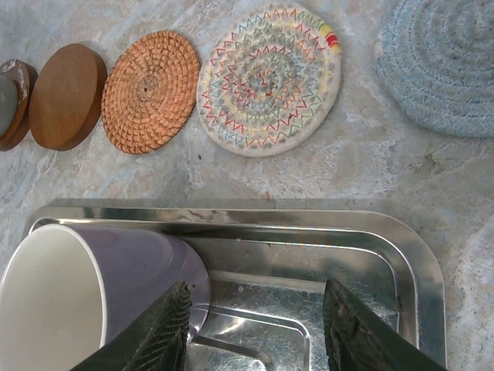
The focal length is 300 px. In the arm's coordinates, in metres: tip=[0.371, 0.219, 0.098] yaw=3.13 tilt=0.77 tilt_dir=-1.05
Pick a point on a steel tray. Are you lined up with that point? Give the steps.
Steel tray: pixel (309, 240)
Going straight down, the gripper lands at: (324, 272)
Error right in the picture ≈ -0.008 m
Error up in the picture ≈ 0.018 m
Picture right, in the arm's axes = (cos(yaw), sin(yaw)) = (cos(3.13), sin(3.13)) = (-1.000, 0.012)
Picture up, in the arm's axes = (-sin(yaw), cos(yaw)) = (-0.012, -1.000)
Move = error right × picture right + error up × picture up = -0.008 × (-1.000, 0.012) + 0.018 × (-0.012, -1.000) = (0.008, -0.018) m
Target = tip + move = (0.371, 0.219) + (0.008, -0.018) = (0.379, 0.201) m
Length of the move = √(0.008² + (-0.018)²) = 0.01970 m
Lined up (within 0.02 m)? 0.01970 < 0.02, so yes
